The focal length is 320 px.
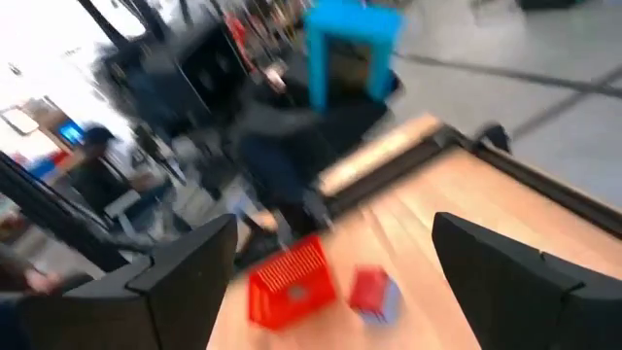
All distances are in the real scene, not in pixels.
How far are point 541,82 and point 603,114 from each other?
0.547 metres

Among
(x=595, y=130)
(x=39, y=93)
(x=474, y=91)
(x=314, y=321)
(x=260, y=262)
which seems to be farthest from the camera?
(x=39, y=93)

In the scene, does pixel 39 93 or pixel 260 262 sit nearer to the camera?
pixel 260 262

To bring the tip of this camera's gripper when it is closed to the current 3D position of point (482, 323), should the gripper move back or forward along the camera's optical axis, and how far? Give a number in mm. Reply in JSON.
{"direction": "back", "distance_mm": 27}

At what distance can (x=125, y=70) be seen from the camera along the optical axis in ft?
0.734

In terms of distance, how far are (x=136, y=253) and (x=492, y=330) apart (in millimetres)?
708

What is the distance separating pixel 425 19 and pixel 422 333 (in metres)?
4.916

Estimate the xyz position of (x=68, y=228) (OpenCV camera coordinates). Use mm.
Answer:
(-445, 103, 577)

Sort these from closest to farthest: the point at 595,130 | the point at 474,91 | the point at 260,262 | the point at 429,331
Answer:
the point at 429,331 → the point at 260,262 → the point at 595,130 → the point at 474,91

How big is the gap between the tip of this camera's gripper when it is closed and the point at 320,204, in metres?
0.594

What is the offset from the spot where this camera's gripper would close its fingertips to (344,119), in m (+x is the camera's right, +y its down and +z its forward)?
(0.007, -0.045, 0.047)

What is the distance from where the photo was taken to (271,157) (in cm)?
18.1

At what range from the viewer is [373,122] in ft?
0.509

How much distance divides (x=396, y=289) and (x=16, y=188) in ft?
2.110

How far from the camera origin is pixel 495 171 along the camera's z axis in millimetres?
547

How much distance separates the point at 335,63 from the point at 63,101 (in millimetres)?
4615

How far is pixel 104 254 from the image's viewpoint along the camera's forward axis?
2.014 feet

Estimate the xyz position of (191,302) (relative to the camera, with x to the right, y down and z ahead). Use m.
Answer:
(-0.028, 0.031, 0.075)

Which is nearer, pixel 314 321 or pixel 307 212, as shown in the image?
pixel 314 321

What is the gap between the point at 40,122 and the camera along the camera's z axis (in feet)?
11.696

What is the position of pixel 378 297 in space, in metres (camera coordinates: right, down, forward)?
(0.092, 0.165, 0.419)

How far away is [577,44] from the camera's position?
2.182m

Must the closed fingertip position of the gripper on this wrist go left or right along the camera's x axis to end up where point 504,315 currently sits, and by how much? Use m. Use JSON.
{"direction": "right", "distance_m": 0.036}

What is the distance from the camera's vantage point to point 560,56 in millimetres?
2180

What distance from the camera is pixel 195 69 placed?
0.190 metres

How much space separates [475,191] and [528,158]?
54.65 inches

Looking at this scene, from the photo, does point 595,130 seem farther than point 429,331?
Yes
